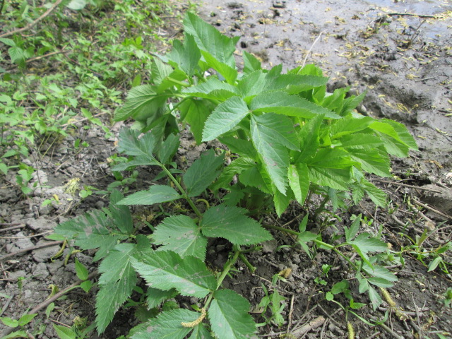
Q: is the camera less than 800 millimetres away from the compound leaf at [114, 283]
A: Yes.
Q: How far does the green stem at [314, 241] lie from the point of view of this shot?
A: 568 millimetres from the camera.
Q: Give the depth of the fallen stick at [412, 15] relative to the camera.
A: Looks like 1203 millimetres.
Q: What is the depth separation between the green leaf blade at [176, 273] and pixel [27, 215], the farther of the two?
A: Around 179 millimetres, I think.
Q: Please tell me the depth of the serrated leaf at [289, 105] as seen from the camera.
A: That's 419 millimetres.
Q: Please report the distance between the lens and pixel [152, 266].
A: Estimated at 433 millimetres.
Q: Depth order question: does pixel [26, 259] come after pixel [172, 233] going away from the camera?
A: Yes.
